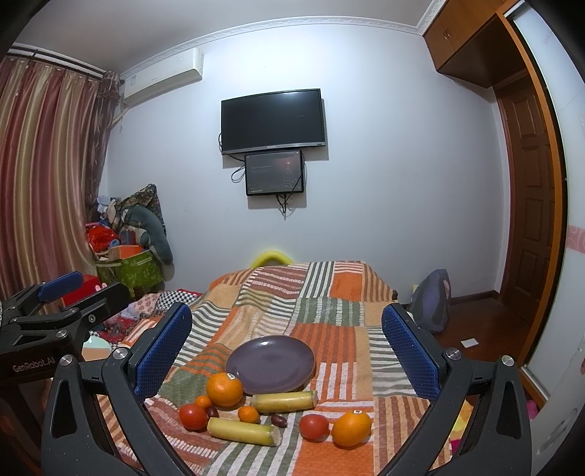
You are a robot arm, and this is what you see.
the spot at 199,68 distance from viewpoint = 4.4 ft
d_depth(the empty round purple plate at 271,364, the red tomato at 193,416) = 0.6 ft
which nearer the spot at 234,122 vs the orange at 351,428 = the orange at 351,428
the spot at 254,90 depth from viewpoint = 4.6 ft
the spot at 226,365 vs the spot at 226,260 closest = the spot at 226,365
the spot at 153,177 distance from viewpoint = 5.3 ft
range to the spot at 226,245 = 5.4 ft
